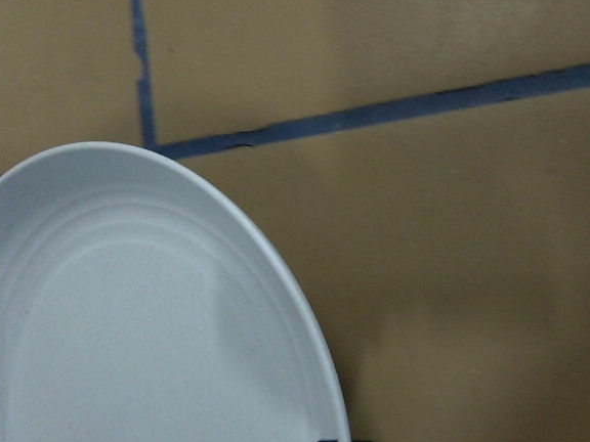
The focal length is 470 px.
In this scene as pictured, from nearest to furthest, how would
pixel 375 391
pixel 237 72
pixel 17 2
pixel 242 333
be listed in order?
pixel 242 333 → pixel 375 391 → pixel 237 72 → pixel 17 2

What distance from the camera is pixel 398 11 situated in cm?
22.2

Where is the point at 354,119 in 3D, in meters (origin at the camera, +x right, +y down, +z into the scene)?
(0.029, -0.050, 0.229)

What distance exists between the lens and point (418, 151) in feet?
0.715

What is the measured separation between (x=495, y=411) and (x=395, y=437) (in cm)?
4.5

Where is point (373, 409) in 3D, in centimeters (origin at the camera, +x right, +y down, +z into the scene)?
(3.6, 8.7, 21.8)

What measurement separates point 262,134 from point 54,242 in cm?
11.3

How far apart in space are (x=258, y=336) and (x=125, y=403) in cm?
7.3

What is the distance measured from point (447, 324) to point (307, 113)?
0.121m

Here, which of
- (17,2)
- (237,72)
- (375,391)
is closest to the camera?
(375,391)

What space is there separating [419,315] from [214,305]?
91 mm

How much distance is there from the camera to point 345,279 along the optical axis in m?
0.226

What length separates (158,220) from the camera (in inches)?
8.13

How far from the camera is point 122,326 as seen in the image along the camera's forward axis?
0.699ft

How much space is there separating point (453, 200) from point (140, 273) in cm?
14.3

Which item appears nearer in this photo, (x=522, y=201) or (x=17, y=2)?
(x=522, y=201)

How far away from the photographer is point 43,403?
0.232 m

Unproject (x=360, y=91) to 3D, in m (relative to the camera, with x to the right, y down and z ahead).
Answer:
(0.032, -0.063, 0.228)

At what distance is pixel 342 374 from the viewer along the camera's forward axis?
0.222 meters

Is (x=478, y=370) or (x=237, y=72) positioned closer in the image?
(x=478, y=370)

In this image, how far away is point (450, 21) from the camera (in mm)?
214

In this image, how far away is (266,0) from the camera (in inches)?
9.70
